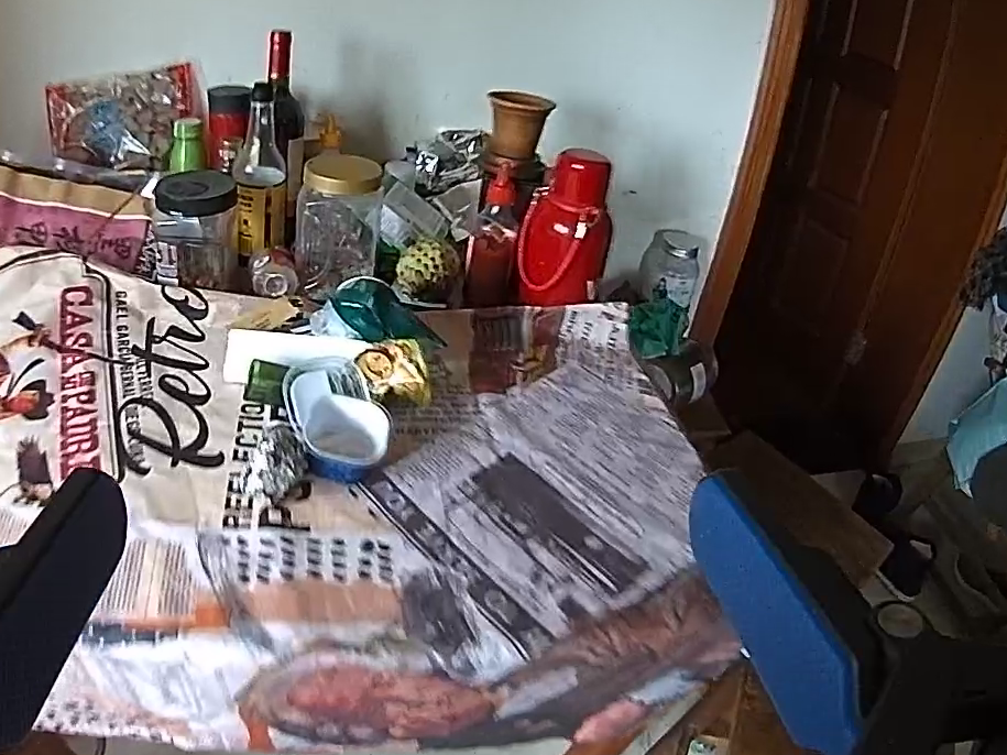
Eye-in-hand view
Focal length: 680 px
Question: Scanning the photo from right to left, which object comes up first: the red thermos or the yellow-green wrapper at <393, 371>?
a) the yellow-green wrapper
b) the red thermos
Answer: b) the red thermos

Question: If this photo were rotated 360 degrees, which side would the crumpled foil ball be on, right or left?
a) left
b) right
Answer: a) left

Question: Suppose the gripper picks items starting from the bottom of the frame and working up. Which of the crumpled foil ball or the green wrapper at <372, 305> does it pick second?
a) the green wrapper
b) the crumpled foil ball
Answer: a) the green wrapper

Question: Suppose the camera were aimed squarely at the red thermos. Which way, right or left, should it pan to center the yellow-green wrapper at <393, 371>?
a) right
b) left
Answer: b) left

